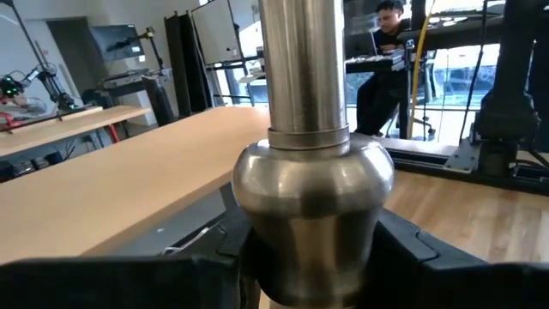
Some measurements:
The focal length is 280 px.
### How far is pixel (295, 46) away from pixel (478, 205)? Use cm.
57.4

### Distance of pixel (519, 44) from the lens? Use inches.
16.7

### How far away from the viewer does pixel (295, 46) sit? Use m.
0.061

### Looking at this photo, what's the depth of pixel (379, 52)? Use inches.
79.8

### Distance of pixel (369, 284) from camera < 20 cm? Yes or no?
Yes.

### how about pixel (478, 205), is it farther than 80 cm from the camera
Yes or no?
No.

